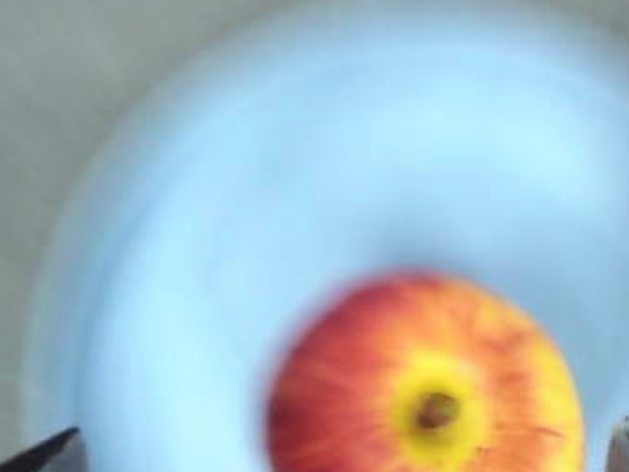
Question: How far back from the lens is the spot at 598,390?
(1) 22.9 cm (2) 14.6 cm
Answer: 1

Question: If I drew a straight line from the spot at 347,206 to the spot at 345,233, how long would it be in centimeters?
Answer: 0.8 cm

Question: Say the depth of the spot at 478,450.
(1) 15.7 cm (2) 30.5 cm (3) 8.1 cm
Answer: 1

Question: Let me know the depth of the spot at 70,177.
(1) 25.1 cm (2) 13.4 cm (3) 87.4 cm (4) 46.8 cm
Answer: 1

Question: At what distance from the camera does the spot at 345,233 appear?
(1) 44.6 cm (2) 81.8 cm (3) 24.3 cm
Answer: 3

